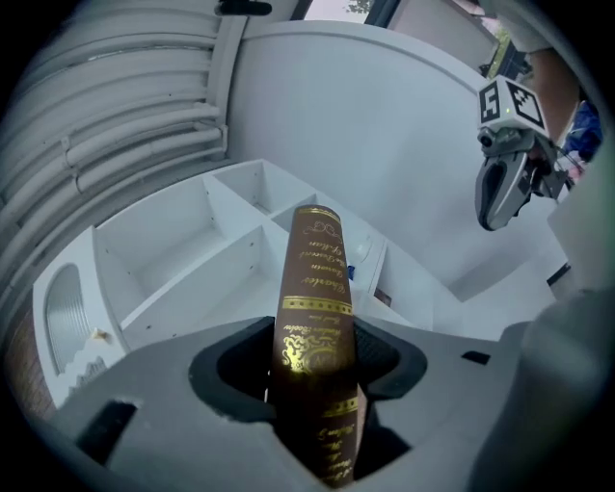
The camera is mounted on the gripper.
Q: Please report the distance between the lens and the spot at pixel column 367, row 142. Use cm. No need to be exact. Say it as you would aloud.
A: sixty-two centimetres
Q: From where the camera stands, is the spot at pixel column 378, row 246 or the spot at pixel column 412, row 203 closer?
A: the spot at pixel column 378, row 246
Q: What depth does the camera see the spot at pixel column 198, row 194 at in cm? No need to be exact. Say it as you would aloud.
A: forty-four centimetres
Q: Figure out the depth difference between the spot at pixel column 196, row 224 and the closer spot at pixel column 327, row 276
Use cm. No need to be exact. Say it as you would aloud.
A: forty-one centimetres
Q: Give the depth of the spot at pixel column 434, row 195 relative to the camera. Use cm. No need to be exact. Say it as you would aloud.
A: fifty-seven centimetres
